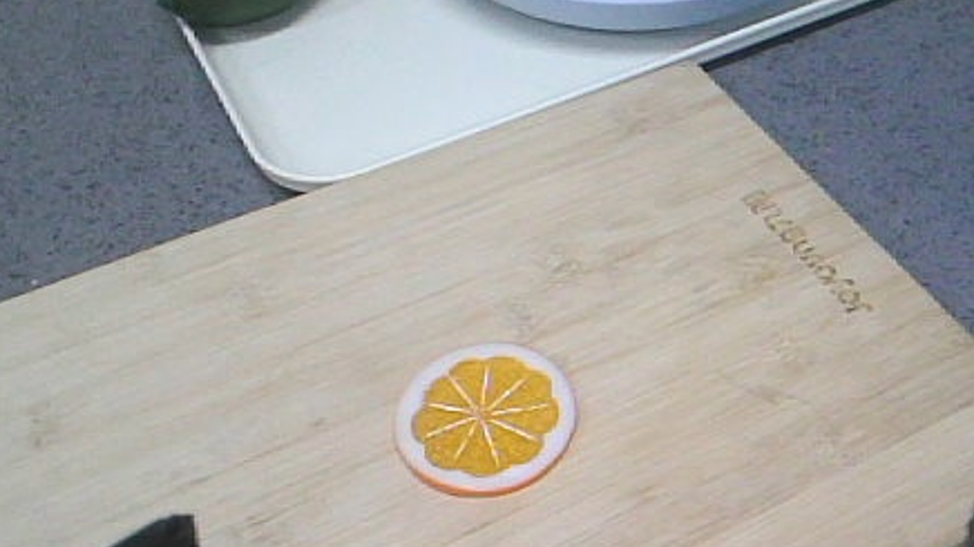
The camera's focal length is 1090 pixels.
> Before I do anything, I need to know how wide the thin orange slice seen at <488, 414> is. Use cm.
5.7 cm.
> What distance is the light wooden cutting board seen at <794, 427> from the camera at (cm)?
34.8 cm.
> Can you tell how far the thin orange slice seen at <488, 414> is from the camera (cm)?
34.9 cm.
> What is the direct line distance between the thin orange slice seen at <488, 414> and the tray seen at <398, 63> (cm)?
21.7 cm.
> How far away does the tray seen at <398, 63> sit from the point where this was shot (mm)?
494 mm.
